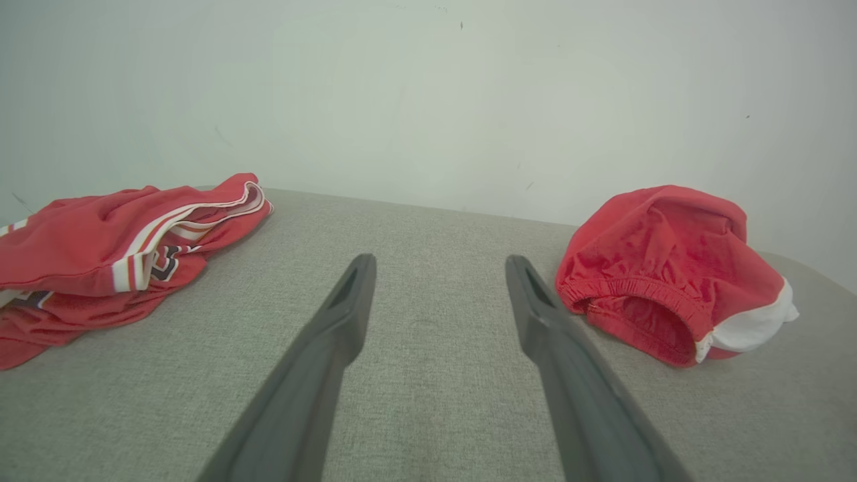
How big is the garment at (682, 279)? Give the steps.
Actual size ≈ 13.8 cm
Edge pixels: (645, 352), (724, 199)
Size in the image = √((724 - 645)² + (352 - 199)²) = 172 px
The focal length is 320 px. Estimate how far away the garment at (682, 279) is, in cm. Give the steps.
Distance from the camera = focal length · actual size / size in the image = 320 · 13.8 / 172 = 25.7 cm
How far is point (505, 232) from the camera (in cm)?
42.6
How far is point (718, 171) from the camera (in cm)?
64.8
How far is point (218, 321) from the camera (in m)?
0.241
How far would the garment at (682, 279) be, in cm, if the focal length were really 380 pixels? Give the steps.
Distance from the camera = focal length · actual size / size in the image = 380 · 13.8 / 172 = 30.5 cm
